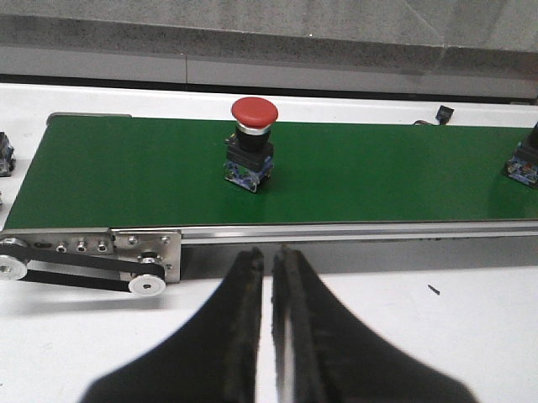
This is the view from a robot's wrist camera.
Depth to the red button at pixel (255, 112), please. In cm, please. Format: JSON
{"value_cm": 32.6}
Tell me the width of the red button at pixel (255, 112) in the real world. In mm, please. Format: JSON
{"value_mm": 36}
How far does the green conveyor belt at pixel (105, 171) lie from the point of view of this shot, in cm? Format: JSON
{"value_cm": 36.5}
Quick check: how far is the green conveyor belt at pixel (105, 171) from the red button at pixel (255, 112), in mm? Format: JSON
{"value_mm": 145}
